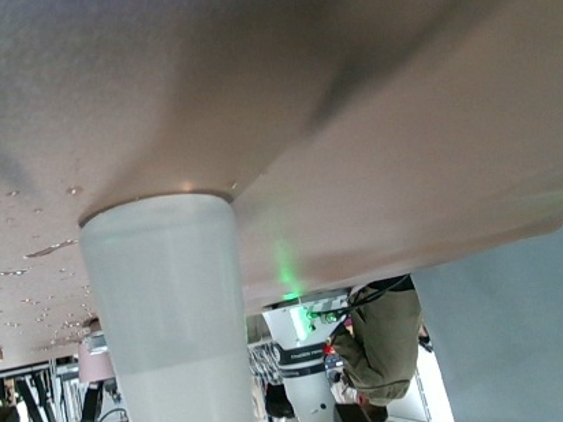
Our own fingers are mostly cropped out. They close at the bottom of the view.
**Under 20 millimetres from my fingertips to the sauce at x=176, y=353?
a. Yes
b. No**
b

